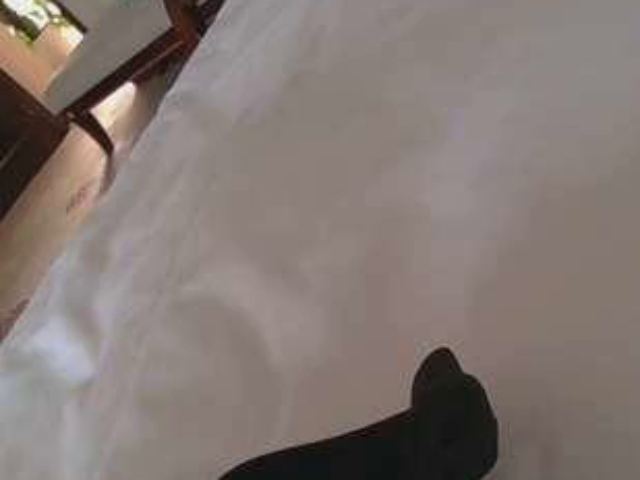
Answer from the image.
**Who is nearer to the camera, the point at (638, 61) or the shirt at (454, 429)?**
shirt at (454, 429)

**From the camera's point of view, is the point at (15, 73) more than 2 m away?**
Yes

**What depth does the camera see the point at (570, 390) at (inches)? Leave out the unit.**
8.8

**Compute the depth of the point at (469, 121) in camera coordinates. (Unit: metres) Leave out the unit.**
0.355

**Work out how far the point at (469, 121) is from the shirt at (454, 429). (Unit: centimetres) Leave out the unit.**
18.0

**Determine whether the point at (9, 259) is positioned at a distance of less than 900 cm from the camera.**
Yes

